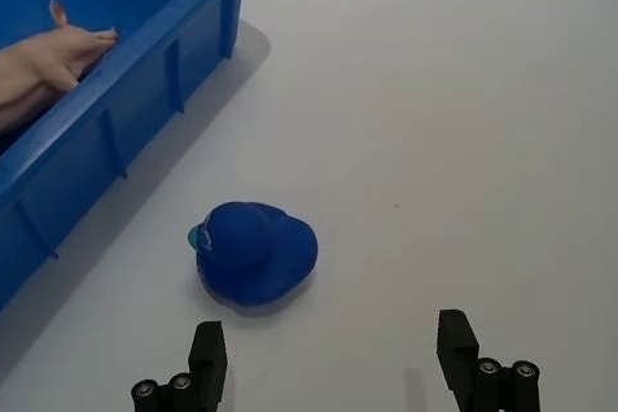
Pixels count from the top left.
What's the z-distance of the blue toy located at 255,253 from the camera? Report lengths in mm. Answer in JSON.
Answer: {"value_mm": 199}
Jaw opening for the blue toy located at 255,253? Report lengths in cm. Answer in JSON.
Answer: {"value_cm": 5.1}
